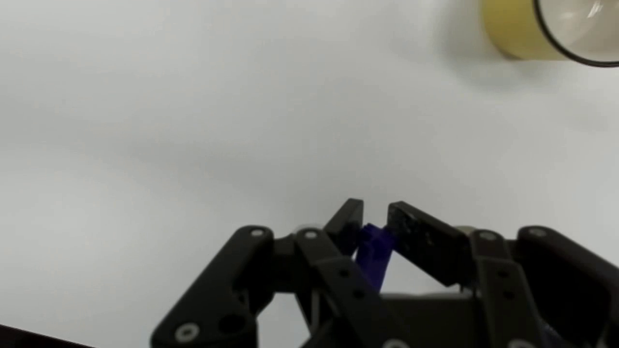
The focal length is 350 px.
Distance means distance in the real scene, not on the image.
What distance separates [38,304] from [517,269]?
455 millimetres

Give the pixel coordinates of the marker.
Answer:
[374, 258]

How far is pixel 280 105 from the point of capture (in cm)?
29.5

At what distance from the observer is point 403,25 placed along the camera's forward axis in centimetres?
26.9

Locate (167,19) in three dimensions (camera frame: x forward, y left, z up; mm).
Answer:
(280, 114, 124)

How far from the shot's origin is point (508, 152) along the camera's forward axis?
0.962 feet

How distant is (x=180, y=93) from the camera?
297 millimetres

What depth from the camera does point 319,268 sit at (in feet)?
0.34

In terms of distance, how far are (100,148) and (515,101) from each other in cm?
35.3

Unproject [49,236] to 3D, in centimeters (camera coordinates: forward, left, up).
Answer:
(34.8, 25.7, -6.0)

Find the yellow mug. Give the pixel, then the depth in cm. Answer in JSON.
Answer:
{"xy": [512, 28], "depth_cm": 22.5}

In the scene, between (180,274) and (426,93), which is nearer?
(426,93)

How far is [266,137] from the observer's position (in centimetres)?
30.4

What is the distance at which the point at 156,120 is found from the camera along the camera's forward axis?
0.31 metres

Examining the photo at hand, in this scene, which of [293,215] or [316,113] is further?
[293,215]

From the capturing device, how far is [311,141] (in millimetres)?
302

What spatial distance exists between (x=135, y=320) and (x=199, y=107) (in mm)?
240

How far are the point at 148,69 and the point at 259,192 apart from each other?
138 millimetres

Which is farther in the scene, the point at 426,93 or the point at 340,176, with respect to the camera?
the point at 340,176
